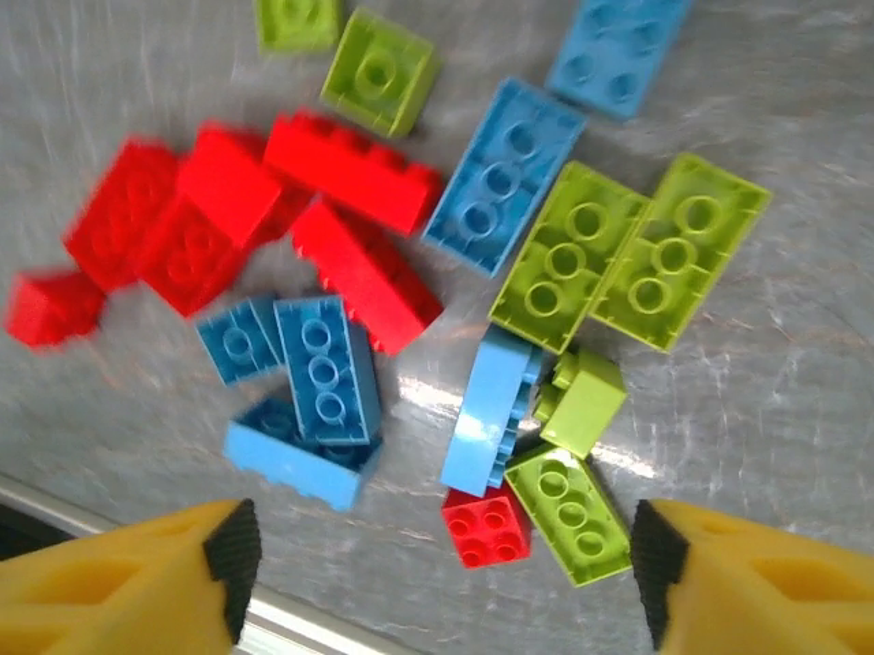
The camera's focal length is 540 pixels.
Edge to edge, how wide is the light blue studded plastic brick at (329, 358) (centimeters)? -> Roughly 3.6 cm.
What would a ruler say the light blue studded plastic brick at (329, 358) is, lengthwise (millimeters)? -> Roughly 65 mm.
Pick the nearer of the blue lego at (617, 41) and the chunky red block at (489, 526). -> The blue lego.
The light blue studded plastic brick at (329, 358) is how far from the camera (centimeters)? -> Roughly 22.5 cm.
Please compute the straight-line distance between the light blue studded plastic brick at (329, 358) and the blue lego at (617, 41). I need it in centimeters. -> Roughly 15.9 cm.
